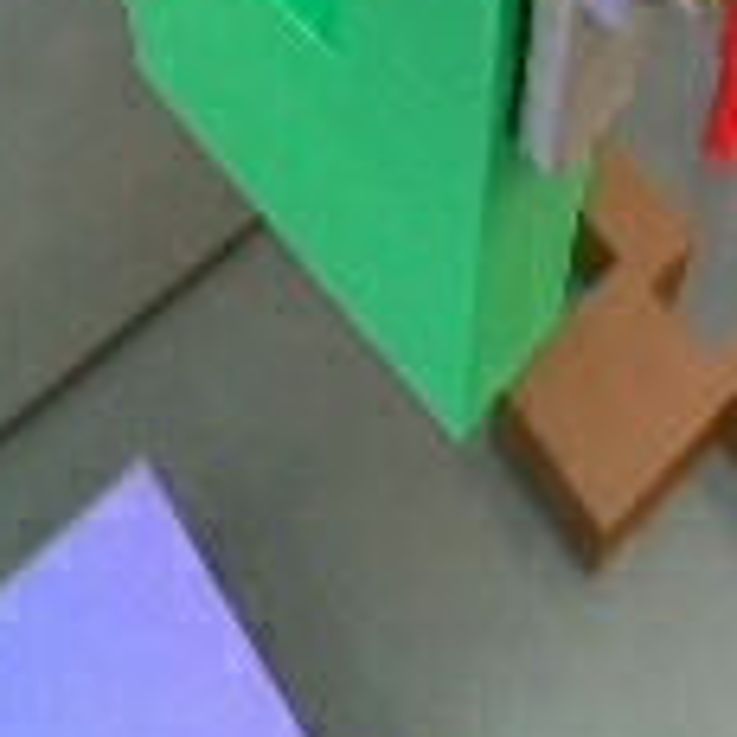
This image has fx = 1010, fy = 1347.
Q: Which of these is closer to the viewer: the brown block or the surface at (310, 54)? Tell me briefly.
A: That's the surface at (310, 54).
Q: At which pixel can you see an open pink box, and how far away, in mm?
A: I don't see an open pink box.
